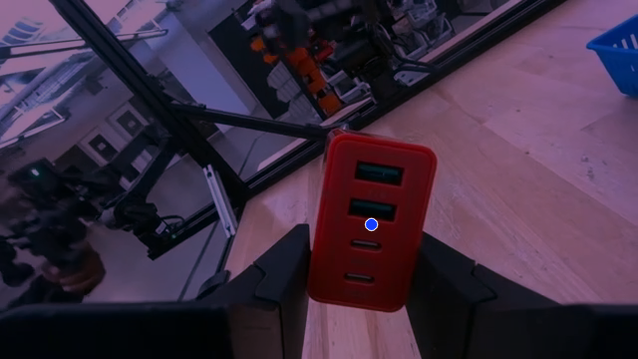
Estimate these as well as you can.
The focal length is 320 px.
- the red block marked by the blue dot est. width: 2.7 cm
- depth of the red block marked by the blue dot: 8.1 cm
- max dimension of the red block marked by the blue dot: 4.5 cm
